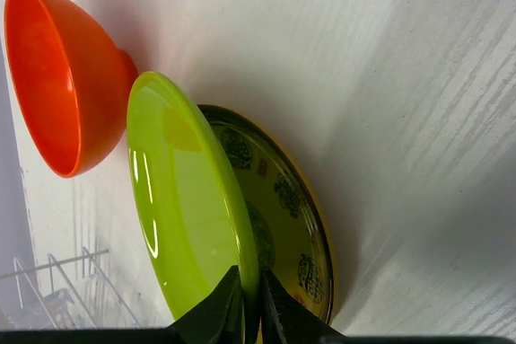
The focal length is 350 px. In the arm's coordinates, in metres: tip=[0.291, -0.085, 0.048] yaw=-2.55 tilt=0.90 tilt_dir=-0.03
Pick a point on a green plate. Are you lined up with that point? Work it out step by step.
Green plate: pixel (191, 208)
Going straight down, the gripper lands at: (294, 242)
Error right in the image: about -0.065 m
Error up in the image: about 0.003 m
Image right, in the arm's axes = (cos(yaw), sin(yaw)) = (cos(-2.55), sin(-2.55)) = (-0.830, -0.558)
Image up, in the arm's axes = (-sin(yaw), cos(yaw)) = (0.558, -0.830)
Move = error right * image right + error up * image up = -0.065 * (-0.830, -0.558) + 0.003 * (0.558, -0.830) = (0.056, 0.034) m
New position = tip + move = (0.291, -0.085) + (0.056, 0.034) = (0.347, -0.051) m
Length of the move = sqrt(0.056^2 + 0.034^2) = 0.066 m
Lined up (within 0.02 m)? 0.066 >= 0.02, so no
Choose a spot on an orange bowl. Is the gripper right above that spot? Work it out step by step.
Orange bowl: pixel (72, 76)
Going straight down, the gripper lands at: (294, 242)
Error right in the image: about -0.109 m
Error up in the image: about 0.073 m
Image right, in the arm's axes = (cos(yaw), sin(yaw)) = (cos(-2.55), sin(-2.55)) = (-0.830, -0.558)
Image up, in the arm's axes = (-sin(yaw), cos(yaw)) = (0.558, -0.830)
Move = error right * image right + error up * image up = -0.109 * (-0.830, -0.558) + 0.073 * (0.558, -0.830) = (0.131, 0.000) m
New position = tip + move = (0.291, -0.085) + (0.131, 0.000) = (0.422, -0.085) m
Length of the move = sqrt(0.131^2 + 0.000^2) = 0.131 m
Lined up (within 0.02 m)? 0.131 >= 0.02, so no
